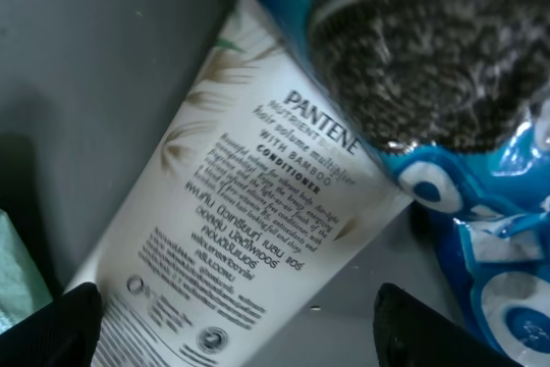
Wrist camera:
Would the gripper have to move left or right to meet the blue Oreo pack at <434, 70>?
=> right
